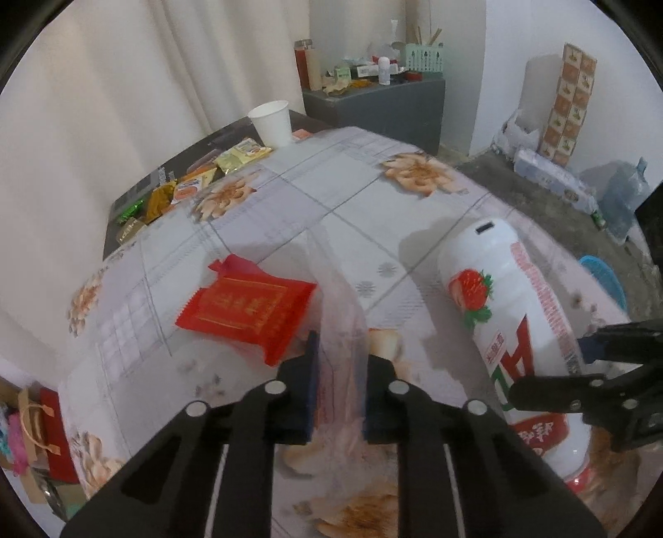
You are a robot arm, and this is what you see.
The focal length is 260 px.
**Question:** Is the point at (487, 236) nearer the camera than the point at (223, 372), or is it the reverse?
**Answer:** point at (487, 236)

**Question:** dist the point at (184, 231) to the red snack packet seen at (245, 317)? [mm] Roughly is fine.
**Answer:** 170

**Question:** What's farther from the viewpoint: the point at (392, 95) or the paper cup?
**Answer:** point at (392, 95)

**Question:** distance the point at (215, 328) and the point at (177, 195)
[mm] Roughly is fine.
**Answer:** 318

**Question:** From where this photo was taken, how far away is the flowered tablecloth seen at (290, 199)? [mm] Roughly is fine.
**Answer:** 265

